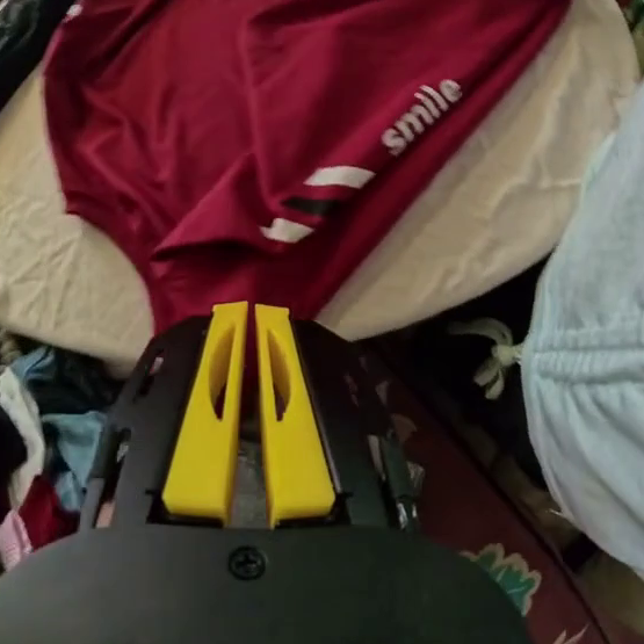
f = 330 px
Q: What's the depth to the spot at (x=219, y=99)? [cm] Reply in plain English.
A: In this image, the depth of the spot at (x=219, y=99) is roughly 24.1 cm.
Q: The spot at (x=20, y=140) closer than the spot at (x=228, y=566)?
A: No
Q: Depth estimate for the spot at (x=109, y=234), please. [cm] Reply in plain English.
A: The spot at (x=109, y=234) has a depth from the camera of 24.0 cm.
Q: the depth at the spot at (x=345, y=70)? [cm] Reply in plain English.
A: In this image, the depth of the spot at (x=345, y=70) is roughly 21.7 cm.
